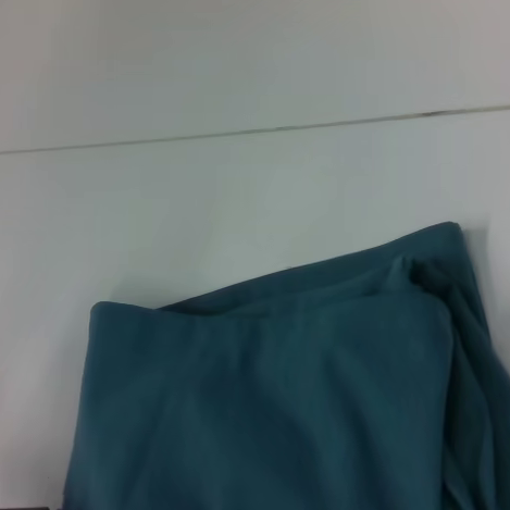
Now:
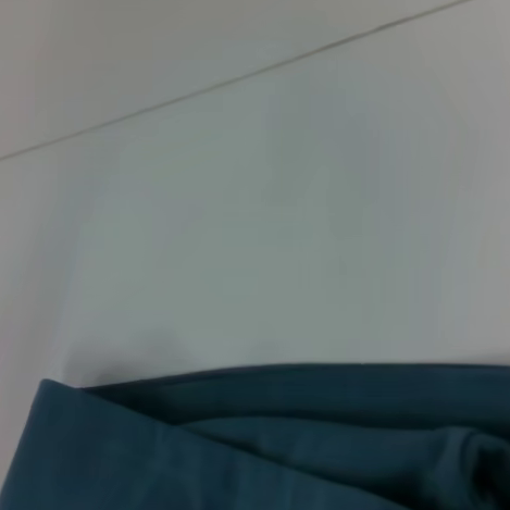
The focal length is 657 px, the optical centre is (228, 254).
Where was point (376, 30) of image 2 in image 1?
[275, 131]
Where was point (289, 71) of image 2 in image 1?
[217, 144]
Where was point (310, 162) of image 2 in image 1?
[216, 214]
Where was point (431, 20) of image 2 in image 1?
[306, 134]
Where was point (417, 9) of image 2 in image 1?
[301, 123]
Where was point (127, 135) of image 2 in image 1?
[101, 162]
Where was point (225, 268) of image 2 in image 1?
[149, 276]
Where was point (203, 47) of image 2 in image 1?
[166, 108]
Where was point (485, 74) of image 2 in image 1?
[326, 181]
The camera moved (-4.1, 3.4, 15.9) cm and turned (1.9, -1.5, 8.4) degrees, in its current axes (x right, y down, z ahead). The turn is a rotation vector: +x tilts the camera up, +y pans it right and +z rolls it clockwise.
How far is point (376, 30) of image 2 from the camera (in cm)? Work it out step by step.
Same point in image 1: (275, 131)
Lens distortion: small
Corrected for the turn = (275, 131) rotated by (-1.9, 1.5, -8.4) degrees = (275, 146)
Shift in y = 146 − 30 = 116 px
Pixels from centre = 146 − 254 = -108 px
Depth = (focal length × move down − pixels from centre × move ahead) / shift = (657 × 3.4 − (-108) × 15.9) / 116 = (2233.8 − (-1717.2)) / 116 = 3951 / 116 = 34.1 cm
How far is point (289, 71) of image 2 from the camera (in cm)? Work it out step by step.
Same point in image 1: (217, 144)
Lens distortion: small
Corrected for the turn = (217, 144) rotated by (-1.9, 1.5, -8.4) degrees = (220, 168)
Shift in y = 168 − 71 = 97 px
Pixels from centre = 168 − 254 = -86 px
Depth = (focal length × move down − pixels from centre × move ahead) / shift = (657 × 3.4 − (-86) × 15.9) / 97 = (2233.8 − (-1367.4)) / 97 = 3601.2 / 97 = 37.1 cm
